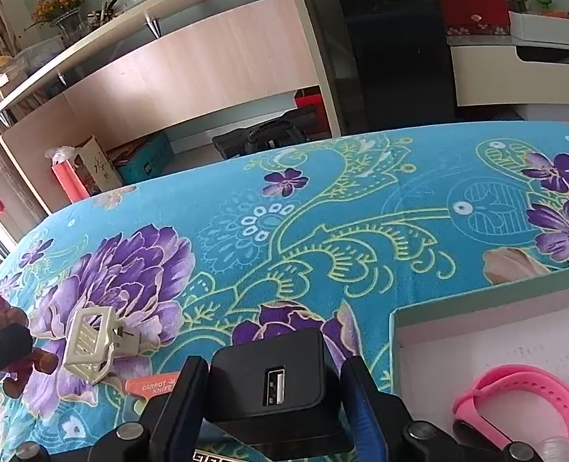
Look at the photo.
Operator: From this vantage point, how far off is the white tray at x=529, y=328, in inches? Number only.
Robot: 5.9
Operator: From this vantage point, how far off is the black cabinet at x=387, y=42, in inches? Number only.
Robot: 39.2
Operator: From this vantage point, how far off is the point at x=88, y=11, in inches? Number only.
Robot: 49.1
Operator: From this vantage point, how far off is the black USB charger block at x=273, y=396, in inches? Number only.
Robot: 3.7
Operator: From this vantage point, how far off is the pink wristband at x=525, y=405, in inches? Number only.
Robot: 4.7
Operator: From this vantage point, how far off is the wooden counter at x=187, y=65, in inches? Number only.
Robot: 50.7
